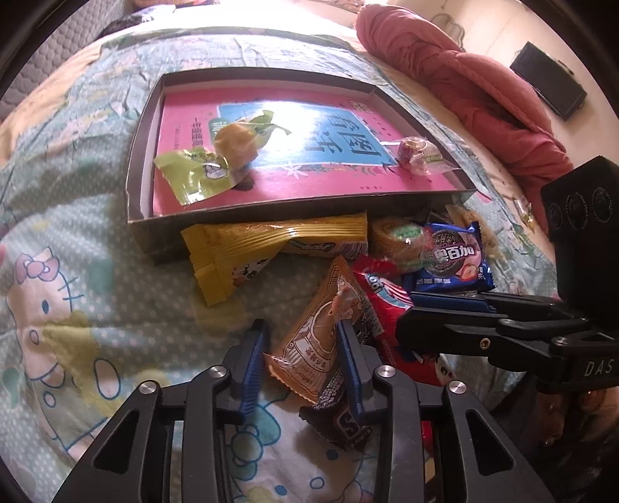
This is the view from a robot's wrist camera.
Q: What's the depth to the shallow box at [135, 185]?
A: 10.6 cm
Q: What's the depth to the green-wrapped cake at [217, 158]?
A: 13.0 cm
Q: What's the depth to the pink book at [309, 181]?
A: 17.0 cm
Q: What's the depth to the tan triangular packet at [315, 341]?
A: 10.7 cm
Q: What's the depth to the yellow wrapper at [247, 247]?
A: 10.6 cm
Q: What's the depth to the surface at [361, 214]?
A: 14.5 cm
